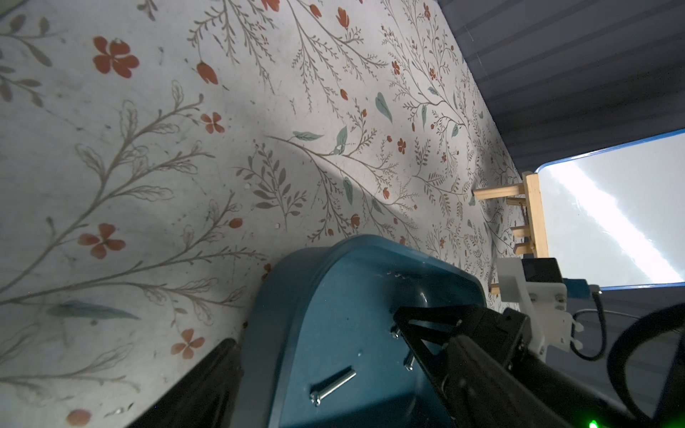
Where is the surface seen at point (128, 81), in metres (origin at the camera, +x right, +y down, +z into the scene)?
(-0.100, -0.058, 0.112)

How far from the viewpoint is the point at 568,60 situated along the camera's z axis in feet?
1.317

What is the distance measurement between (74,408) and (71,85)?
125mm

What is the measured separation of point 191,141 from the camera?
0.129m

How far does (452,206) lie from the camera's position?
348 millimetres

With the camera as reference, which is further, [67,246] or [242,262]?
[242,262]

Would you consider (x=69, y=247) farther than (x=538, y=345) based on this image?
No

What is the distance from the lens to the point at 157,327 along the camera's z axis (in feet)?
0.382

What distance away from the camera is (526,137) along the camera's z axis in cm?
57.0

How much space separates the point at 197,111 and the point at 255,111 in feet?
0.113

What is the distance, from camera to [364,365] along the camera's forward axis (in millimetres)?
208

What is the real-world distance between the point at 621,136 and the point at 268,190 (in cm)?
73.1

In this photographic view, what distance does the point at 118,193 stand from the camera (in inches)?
4.28

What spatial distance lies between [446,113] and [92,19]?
358 mm

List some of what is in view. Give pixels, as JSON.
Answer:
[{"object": "box wall", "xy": [297, 296]}]

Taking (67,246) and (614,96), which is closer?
(67,246)

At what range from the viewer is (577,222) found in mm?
357

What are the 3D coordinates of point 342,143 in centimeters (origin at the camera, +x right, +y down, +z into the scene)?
(0.1, -5.7, 20.5)
